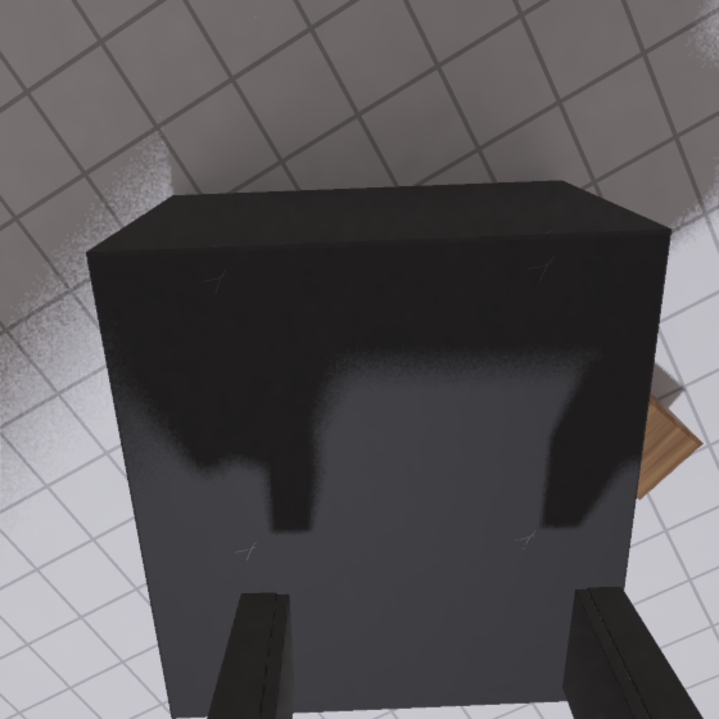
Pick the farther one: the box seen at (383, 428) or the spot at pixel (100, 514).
Farther: the spot at pixel (100, 514)

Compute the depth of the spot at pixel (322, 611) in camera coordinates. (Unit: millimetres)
It's about 167 millimetres away.

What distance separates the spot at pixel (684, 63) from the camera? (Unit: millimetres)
About 194 millimetres.

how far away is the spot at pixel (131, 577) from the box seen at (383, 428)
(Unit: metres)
About 0.152 metres, straight-line.

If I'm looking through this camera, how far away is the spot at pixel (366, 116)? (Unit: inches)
It's about 7.8 inches away.

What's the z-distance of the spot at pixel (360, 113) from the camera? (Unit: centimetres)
19.7 centimetres or so.

